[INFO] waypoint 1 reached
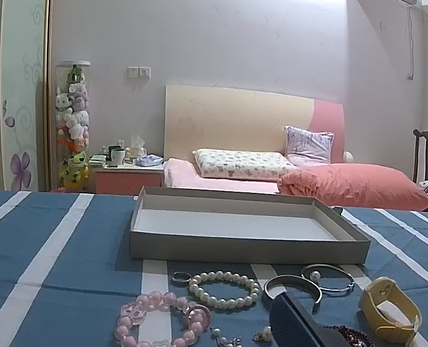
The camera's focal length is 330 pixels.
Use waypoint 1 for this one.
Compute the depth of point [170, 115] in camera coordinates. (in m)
2.35 m
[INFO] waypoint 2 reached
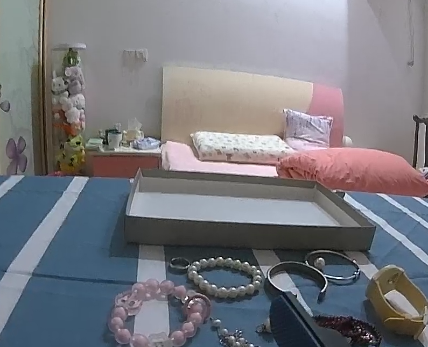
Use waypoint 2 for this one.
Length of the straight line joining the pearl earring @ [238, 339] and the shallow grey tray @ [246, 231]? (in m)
0.15 m
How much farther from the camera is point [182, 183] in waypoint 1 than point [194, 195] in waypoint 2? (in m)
1.33 m
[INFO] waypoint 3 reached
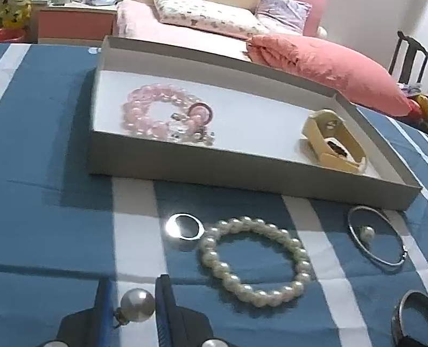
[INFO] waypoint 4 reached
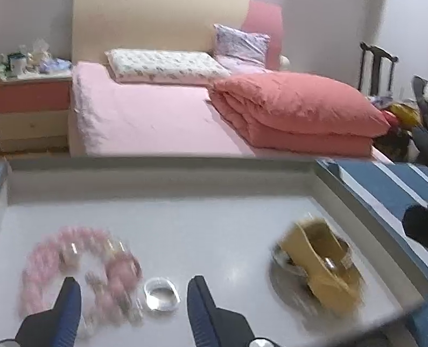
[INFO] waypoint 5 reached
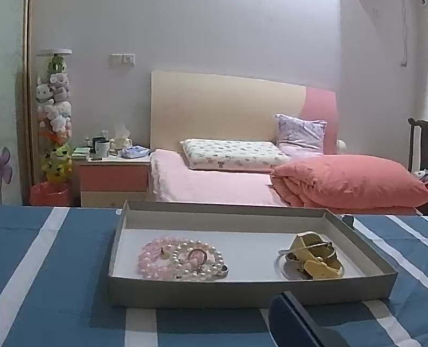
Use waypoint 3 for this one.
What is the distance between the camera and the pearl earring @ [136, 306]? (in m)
0.11 m
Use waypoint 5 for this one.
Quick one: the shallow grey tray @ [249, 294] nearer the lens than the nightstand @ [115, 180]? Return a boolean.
true
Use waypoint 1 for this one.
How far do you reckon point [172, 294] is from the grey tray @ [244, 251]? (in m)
0.12 m
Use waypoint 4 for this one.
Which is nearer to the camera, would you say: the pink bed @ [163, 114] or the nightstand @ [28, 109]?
the pink bed
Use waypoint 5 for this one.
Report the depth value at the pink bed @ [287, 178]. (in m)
1.63 m
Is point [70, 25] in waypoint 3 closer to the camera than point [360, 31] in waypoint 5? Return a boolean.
true
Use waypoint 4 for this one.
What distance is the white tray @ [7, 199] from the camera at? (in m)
0.24 m
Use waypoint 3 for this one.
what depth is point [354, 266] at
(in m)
0.23 m
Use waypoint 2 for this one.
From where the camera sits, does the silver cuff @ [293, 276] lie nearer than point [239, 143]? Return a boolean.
true
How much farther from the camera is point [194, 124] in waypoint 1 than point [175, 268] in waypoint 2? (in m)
2.07 m
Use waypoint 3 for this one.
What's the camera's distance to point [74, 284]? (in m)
0.15 m
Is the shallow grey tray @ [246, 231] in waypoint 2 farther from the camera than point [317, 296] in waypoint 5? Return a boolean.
true
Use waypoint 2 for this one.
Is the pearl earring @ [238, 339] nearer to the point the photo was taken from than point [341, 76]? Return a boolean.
true
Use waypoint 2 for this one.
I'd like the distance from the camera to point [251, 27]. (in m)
2.36 m
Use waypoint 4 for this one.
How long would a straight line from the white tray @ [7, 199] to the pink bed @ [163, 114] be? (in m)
1.14 m
